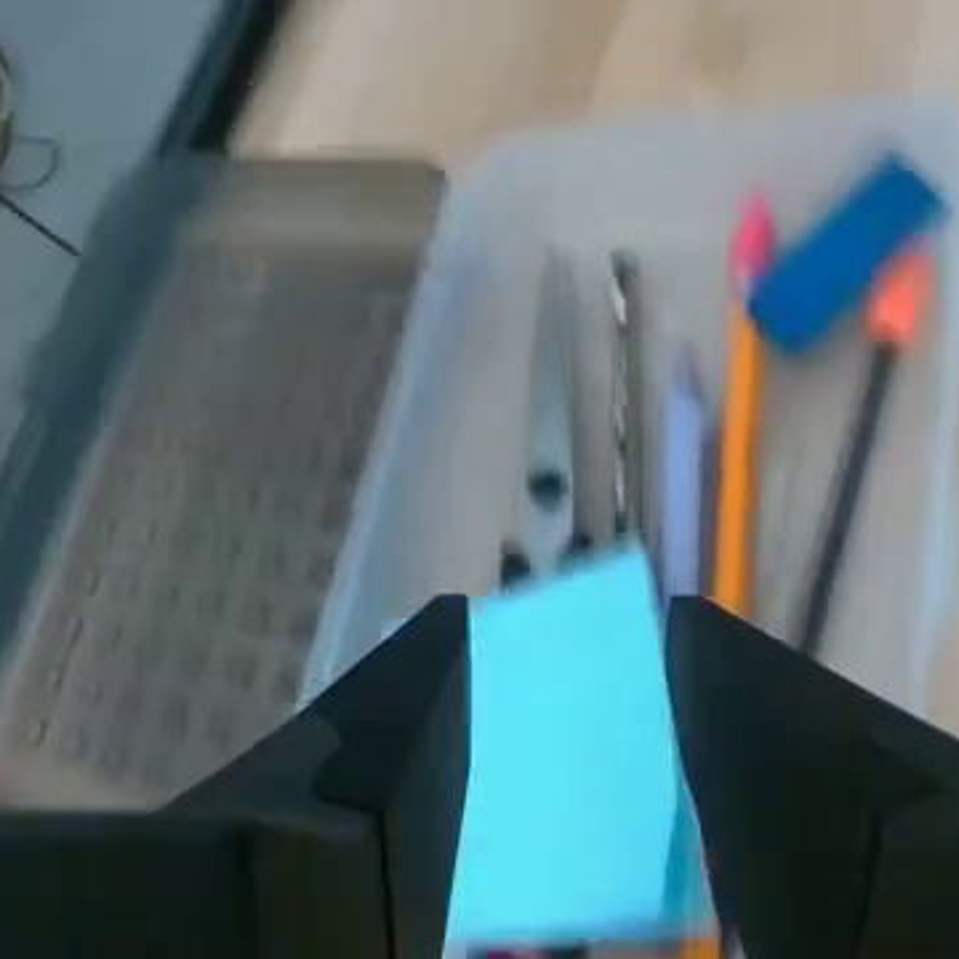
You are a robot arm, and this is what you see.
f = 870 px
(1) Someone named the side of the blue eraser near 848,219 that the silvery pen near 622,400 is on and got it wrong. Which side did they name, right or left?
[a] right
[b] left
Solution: a
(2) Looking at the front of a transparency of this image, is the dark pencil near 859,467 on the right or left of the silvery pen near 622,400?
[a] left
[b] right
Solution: b
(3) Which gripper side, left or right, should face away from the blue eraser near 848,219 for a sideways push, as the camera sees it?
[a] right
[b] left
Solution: b
